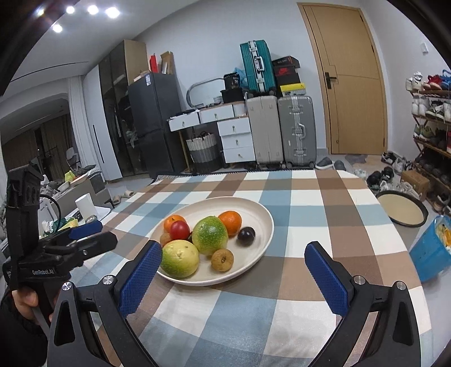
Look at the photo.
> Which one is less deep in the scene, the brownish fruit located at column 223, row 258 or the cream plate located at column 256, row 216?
The brownish fruit
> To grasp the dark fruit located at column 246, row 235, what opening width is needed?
2.7 cm
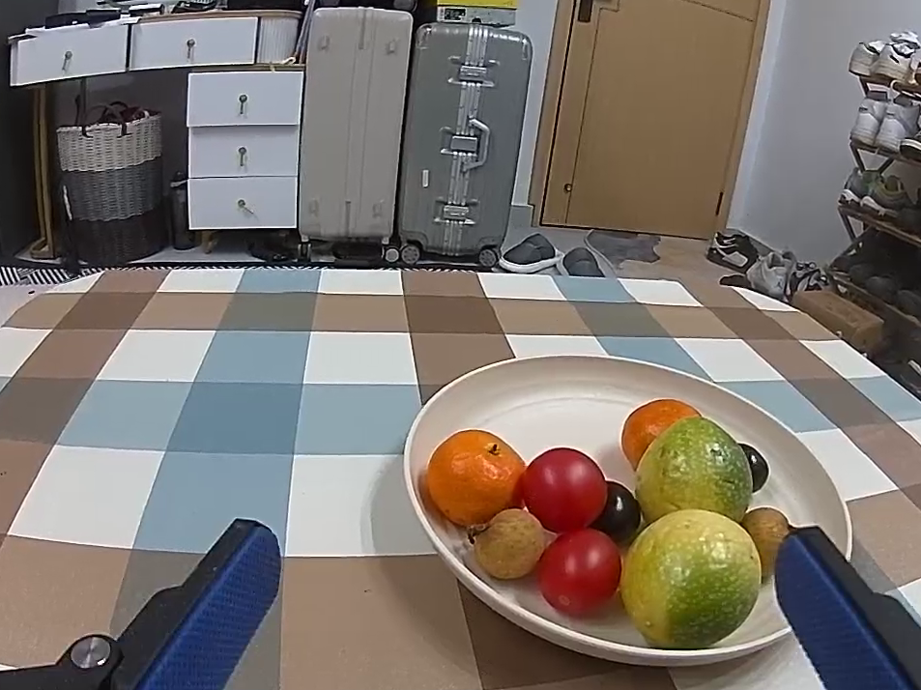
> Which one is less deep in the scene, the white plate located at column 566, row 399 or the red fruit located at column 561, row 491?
The red fruit
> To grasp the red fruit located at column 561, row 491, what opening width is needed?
3.8 cm
